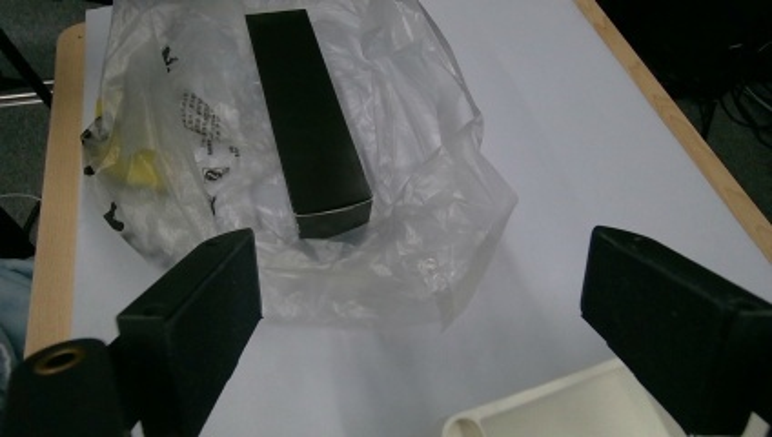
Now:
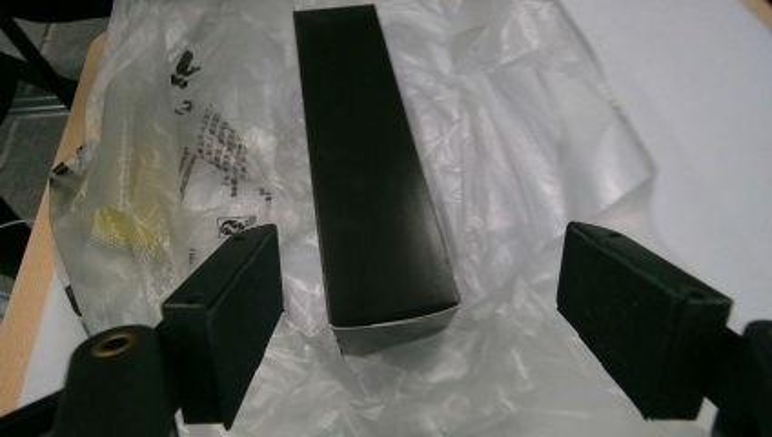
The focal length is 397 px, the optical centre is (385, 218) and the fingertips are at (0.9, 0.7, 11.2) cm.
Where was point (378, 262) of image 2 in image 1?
[321, 177]
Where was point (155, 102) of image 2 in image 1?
[161, 83]
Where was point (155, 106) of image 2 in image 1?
[161, 85]
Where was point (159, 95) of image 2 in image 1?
[161, 77]
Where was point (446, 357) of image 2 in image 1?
[369, 237]
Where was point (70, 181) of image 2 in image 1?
[95, 142]
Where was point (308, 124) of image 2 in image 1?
[267, 99]
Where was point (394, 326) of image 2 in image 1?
[334, 213]
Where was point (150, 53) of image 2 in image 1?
[147, 49]
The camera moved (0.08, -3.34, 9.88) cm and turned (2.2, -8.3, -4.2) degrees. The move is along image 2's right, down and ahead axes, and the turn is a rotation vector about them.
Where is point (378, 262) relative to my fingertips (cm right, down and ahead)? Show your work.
Match in image 1: (321, 177)
Lens distortion: small
Corrected for the turn = (321, 177) rotated by (-2.2, 8.3, 4.2) degrees = (382, 190)
Disparity in y = 190 - 262 = -72 px
Pixels from centre = 190 - 218 = -28 px
Depth = (focal length × move down - pixels from centre × move ahead) / disparity = (397 × (-3.34) - (-28) × 9.88) / (-72) = (-1325.98 - (-276.64)) / (-72) = -1049.34 / (-72) = 14.6 cm
Right of the camera = (x - centre x) × depth / focal length = (378 - 385) × 14.6 / 397 = -0.3 cm
Down from the camera = (y - centre y) × depth / focal length = (262 - 218) × 14.6 / 397 = 1.6 cm
From the fingertips = (right, down, depth) - fingertips = (-0.3, 1.6, 14.6) - (0.9, 0.7, 11.2) = (-1.2, 0.9, 3.4) cm
Between the fingers? no
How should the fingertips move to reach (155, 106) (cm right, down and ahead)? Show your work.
Match in image 1: (161, 85)
Lens distortion: small
Corrected for the turn = (161, 85) rotated by (-2.2, 8.3, 4.2) degrees = (242, 97)
Disparity in x = 242 - 155 = 87 px
Pixels from centre = 242 - 385 = -143 px
Depth = (focal length × move right - pixels from centre × move ahead) / disparity = (397 × 0.08 - (-143) × 9.88) / 87 = (31.76 - (-1412.84)) / 87 = 1444.6 / 87 = 16.6 cm
Right of the camera = (x - centre x) × depth / focal length = (155 - 385) × 16.6 / 397 = -9.6 cm
Down from the camera = (y - centre y) × depth / focal length = (106 - 218) × 16.6 / 397 = -4.7 cm
From the fingertips = (right, down, depth) - fingertips = (-9.6, -4.7, 16.6) - (0.9, 0.7, 11.2) = (-10.5, -5.4, 5.4) cm
Between the fingers? no
